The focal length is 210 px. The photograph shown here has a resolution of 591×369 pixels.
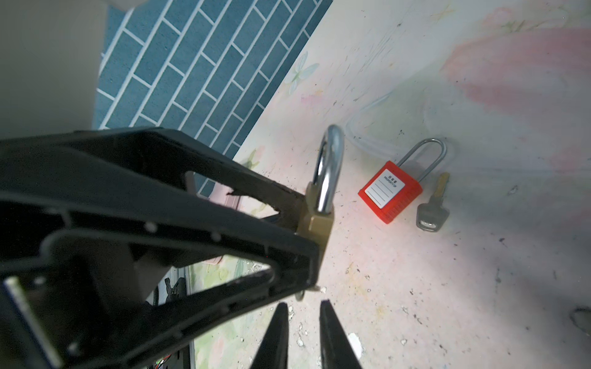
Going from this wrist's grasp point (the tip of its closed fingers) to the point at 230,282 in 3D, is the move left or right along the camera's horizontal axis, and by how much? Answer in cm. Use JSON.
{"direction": "left", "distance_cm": 2.2}

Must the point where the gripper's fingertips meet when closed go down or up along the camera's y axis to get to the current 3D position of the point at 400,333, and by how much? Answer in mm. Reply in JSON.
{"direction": "down", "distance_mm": 56}

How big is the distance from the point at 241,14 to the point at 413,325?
0.626 m

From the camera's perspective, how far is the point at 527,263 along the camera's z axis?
0.136 m

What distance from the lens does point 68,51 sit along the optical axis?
68mm

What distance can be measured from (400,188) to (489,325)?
108mm

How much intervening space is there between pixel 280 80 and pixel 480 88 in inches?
19.54

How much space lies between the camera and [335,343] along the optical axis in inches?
2.70

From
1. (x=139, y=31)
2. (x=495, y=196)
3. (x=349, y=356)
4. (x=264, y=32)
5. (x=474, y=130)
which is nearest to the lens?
(x=349, y=356)

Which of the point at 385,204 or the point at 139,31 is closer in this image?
the point at 385,204

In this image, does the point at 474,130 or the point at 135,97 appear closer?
the point at 474,130

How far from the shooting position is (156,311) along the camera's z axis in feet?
0.226

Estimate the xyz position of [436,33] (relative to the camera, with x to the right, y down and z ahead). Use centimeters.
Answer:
(16.8, -18.7, 25.8)

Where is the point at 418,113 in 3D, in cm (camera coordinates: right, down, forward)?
(13.1, -8.3, 23.2)

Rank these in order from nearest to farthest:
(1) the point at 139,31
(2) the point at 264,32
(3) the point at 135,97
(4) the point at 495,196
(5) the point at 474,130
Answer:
1. (4) the point at 495,196
2. (5) the point at 474,130
3. (1) the point at 139,31
4. (3) the point at 135,97
5. (2) the point at 264,32

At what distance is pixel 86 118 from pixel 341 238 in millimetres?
218

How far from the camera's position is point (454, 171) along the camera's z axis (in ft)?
0.611

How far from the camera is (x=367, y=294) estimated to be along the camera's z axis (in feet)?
0.647

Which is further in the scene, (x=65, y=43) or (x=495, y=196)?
(x=495, y=196)

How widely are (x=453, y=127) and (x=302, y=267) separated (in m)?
0.215

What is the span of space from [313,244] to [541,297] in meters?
0.163

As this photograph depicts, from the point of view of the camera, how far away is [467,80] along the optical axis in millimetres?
210

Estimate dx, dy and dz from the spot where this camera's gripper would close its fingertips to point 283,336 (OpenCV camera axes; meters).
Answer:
(-0.005, -0.004, -0.022)

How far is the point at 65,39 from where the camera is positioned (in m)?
0.065

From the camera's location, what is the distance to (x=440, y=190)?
0.188 metres

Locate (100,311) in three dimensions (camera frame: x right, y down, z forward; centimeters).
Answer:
(-5.7, 3.1, 5.9)

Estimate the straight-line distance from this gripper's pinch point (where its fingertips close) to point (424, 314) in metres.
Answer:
0.125
